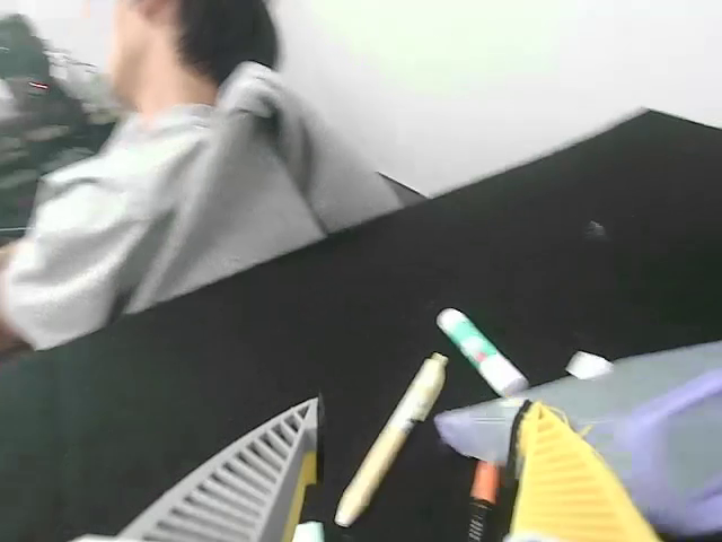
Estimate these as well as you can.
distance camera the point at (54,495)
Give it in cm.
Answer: 33.5 cm.
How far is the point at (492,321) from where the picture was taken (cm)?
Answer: 39.1 cm.
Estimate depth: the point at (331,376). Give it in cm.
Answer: 37.4 cm.
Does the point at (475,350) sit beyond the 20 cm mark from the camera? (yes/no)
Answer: Yes.
